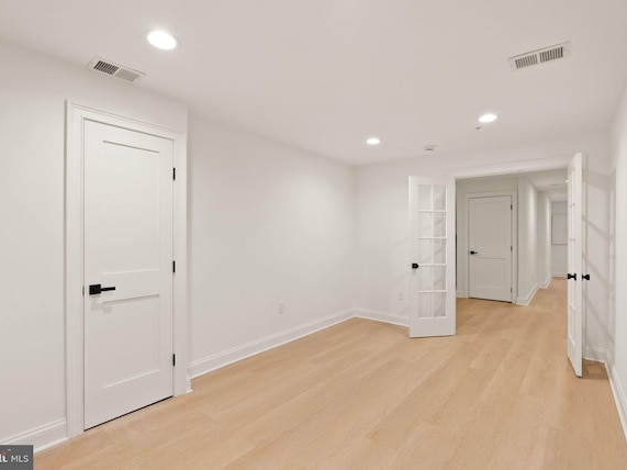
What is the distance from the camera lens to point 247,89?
8.59 feet

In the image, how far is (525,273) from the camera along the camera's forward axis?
643cm

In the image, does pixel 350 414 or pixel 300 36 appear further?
pixel 350 414

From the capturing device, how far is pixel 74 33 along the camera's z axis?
187 centimetres

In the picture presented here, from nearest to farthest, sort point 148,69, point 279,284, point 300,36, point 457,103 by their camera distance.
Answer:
point 300,36 < point 148,69 < point 457,103 < point 279,284

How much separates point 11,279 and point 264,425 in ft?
6.09

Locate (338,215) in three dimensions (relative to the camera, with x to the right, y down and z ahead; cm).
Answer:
(39, -30, 514)

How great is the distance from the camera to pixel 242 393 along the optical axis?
9.20 ft

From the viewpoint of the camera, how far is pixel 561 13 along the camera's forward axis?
5.64 ft

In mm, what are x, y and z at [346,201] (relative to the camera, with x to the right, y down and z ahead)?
(527, -540, 5309)

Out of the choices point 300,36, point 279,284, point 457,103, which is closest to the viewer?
point 300,36

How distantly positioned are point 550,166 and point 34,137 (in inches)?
193

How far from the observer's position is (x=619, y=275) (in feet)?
9.04

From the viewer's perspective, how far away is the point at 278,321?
4072mm

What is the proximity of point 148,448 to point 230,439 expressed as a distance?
497 millimetres

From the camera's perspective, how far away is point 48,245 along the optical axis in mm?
2095

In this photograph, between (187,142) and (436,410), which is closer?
(436,410)

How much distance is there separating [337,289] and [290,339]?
1227 millimetres

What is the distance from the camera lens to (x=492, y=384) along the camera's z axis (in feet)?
9.75

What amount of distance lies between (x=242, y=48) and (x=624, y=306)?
10.9ft

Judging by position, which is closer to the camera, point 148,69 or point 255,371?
point 148,69

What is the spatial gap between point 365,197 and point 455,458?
154 inches

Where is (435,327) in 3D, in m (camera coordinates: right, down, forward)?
(1.61, 1.23, 4.39)
